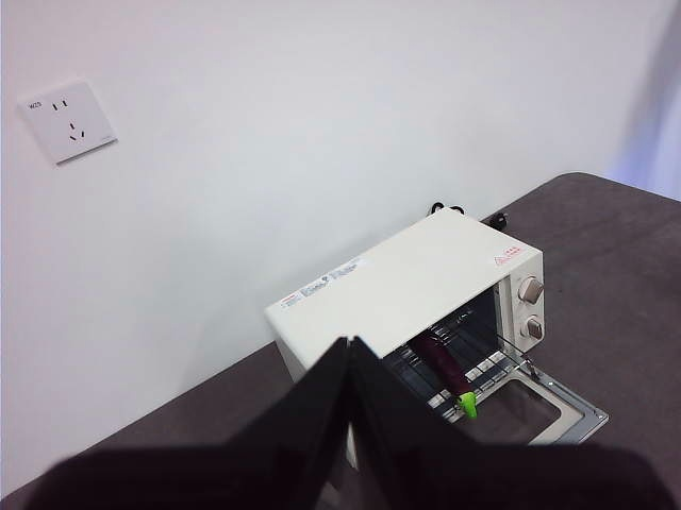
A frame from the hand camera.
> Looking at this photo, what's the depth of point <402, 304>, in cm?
Roughly 65.2 centimeters.
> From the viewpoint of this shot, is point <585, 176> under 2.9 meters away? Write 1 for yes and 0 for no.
1
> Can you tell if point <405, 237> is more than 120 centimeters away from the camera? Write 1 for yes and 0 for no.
0
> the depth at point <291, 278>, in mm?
Roughly 930 millimeters.
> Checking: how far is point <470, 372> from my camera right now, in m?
Roughly 0.739 meters.
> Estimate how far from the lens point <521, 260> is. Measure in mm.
Roughly 664 millimeters.
